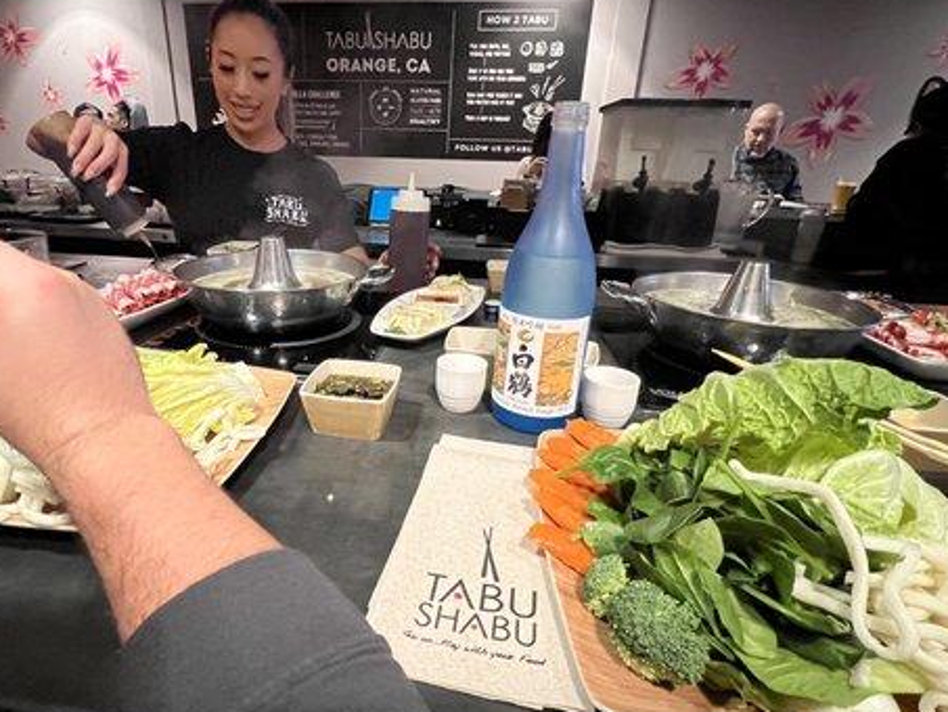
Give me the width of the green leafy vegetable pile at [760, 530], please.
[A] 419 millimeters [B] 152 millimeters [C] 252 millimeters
[C] 252 millimeters
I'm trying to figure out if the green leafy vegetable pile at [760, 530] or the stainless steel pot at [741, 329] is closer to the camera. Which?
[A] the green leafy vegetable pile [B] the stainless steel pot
[A] the green leafy vegetable pile
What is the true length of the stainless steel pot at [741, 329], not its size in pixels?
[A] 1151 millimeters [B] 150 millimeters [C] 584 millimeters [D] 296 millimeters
[D] 296 millimeters
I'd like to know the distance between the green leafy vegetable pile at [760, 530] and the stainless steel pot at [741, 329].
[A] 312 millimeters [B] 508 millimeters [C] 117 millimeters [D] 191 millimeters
[A] 312 millimeters
